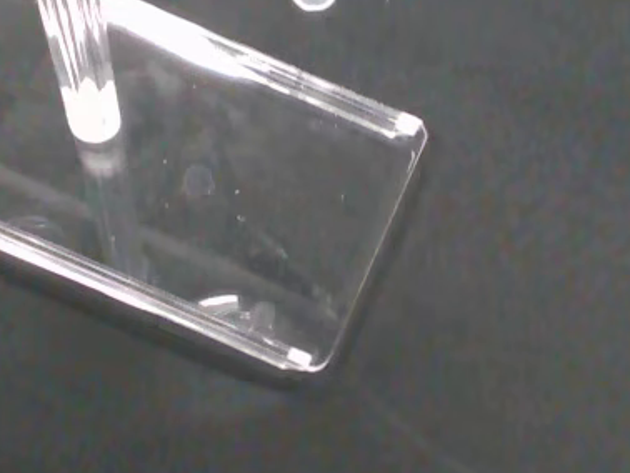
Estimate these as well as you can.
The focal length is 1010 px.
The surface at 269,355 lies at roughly 12.1 inches from the camera.
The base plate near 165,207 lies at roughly 12.7 inches from the camera.
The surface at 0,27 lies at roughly 13.6 inches from the camera.
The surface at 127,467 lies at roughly 11.5 inches from the camera.
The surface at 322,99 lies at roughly 13.6 inches from the camera.
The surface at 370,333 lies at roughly 12.4 inches from the camera.
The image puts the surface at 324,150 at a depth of 13.3 inches.
